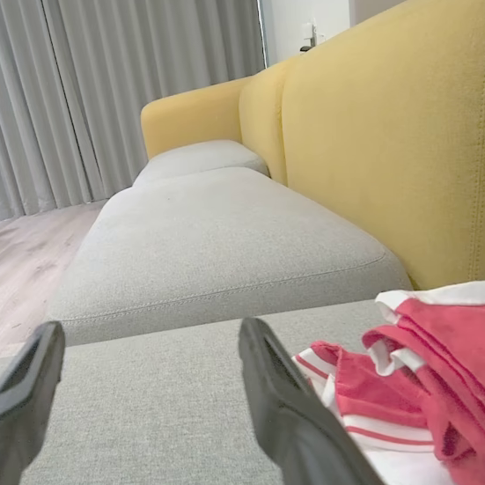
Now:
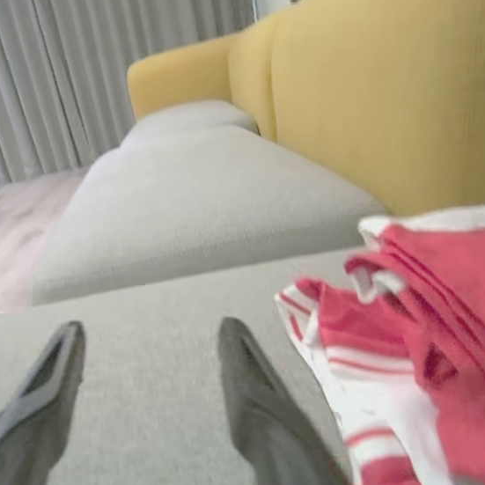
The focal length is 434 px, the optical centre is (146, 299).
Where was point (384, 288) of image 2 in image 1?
[401, 363]
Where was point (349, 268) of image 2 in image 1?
[368, 341]
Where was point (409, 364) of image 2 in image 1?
[428, 435]
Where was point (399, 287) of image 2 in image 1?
[416, 365]
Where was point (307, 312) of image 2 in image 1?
[324, 375]
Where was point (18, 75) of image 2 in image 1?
[35, 113]
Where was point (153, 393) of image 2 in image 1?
[168, 454]
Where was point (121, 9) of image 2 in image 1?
[137, 53]
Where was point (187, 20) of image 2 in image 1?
[200, 64]
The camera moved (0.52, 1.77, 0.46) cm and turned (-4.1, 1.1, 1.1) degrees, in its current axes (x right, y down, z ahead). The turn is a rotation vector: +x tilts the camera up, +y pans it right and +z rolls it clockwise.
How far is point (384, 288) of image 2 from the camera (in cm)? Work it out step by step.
In image 1: (401, 363)
Lens distortion: small
Without the rotation = (401, 363) rotated by (4.1, -1.1, -1.1) degrees = (389, 326)
Parallax in y = 326 - 288 = 38 px
Pixels from centre = 326 - 299 = 27 px
Depth = (focal length * move down - pixels from centre * move ahead) / parallax = (434 * 1.77 - 27 * 0.46) / 38 = (768.18 - 12.42) / 38 = 755.76 / 38 = 19.9 cm
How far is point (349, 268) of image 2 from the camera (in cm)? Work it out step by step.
In image 1: (368, 341)
Lens distortion: small
Without the rotation = (368, 341) rotated by (4.1, -1.1, -1.1) degrees = (357, 305)
Parallax in y = 305 - 268 = 37 px
Pixels from centre = 305 - 299 = 6 px
Depth = (focal length * move down - pixels from centre * move ahead) / parallax = (434 * 1.77 - 6 * 0.46) / 37 = (768.18 - 2.76) / 37 = 765.42 / 37 = 20.7 cm
